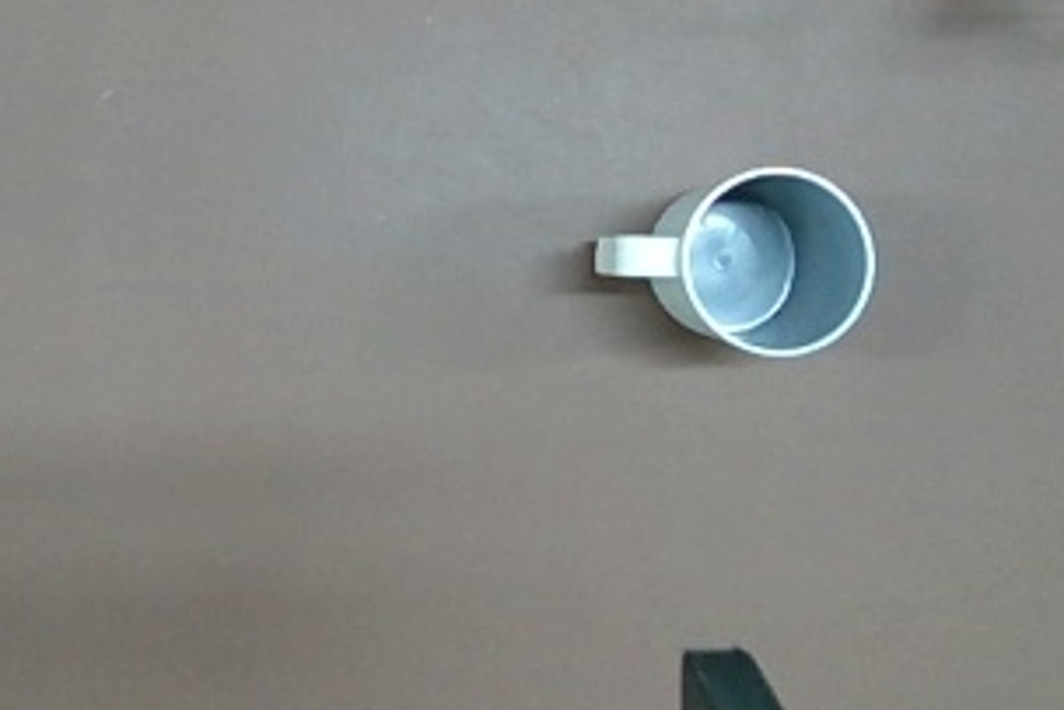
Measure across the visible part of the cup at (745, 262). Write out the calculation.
Real size ≈ 12.3 cm
Endpoints: (596, 262), (873, 262)
Size in pixels = 873 - 596 = 277 px
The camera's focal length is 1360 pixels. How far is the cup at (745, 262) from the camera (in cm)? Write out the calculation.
Distance from the camera = focal length × real size / size in pixels = 1360 × 12.3 / 277 = 60.4 cm
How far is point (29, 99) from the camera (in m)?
0.675
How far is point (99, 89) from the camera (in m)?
0.675
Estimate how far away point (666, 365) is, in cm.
67.1
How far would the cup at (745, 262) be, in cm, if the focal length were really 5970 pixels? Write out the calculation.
Distance from the camera = focal length × real size / size in pixels = 5970 × 12.3 / 277 = 265.1 cm
